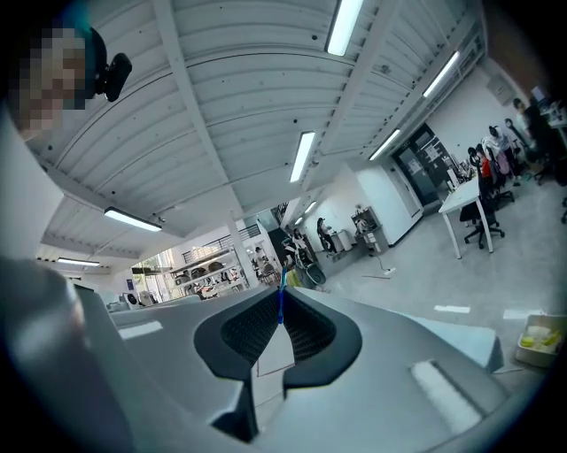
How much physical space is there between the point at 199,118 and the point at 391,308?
3.115 meters

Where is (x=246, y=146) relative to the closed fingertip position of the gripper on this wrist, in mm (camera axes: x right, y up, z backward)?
(-575, 1249, -1779)

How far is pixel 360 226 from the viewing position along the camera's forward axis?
365.6 centimetres

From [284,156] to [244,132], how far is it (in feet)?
3.427

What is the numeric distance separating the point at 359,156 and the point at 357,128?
1554 millimetres

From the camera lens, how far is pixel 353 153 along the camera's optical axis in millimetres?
3440

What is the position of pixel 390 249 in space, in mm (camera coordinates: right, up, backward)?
(2860, -733, -3012)

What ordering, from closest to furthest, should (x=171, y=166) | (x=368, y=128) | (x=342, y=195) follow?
(x=171, y=166) → (x=368, y=128) → (x=342, y=195)

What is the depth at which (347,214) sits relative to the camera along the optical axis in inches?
173.19

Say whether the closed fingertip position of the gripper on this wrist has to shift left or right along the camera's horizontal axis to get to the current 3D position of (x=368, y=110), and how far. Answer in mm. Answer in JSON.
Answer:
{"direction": "right", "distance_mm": 1706}

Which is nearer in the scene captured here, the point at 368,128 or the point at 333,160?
the point at 368,128

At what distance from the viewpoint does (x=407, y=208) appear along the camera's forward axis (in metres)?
3.469

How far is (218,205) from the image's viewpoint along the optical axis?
309.6cm

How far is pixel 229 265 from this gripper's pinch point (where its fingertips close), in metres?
3.464

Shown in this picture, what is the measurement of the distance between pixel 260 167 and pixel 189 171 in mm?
1315

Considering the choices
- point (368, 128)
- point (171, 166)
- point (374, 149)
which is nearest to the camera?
point (171, 166)

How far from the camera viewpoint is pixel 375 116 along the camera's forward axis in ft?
6.979

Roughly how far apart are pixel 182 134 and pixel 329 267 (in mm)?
4456

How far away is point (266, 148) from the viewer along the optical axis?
2.107m

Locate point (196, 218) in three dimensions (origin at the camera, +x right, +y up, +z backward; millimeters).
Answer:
(-2300, 100, -3142)

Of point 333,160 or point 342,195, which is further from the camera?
point 342,195

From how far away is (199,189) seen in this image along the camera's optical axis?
89.54 inches

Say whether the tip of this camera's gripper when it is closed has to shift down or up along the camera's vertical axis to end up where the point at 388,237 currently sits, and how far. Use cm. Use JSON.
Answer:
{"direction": "down", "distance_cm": 35.6}

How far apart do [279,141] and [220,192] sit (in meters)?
1.592

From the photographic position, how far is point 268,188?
347.0cm

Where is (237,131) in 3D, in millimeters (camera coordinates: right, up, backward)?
(-630, 1253, -1568)
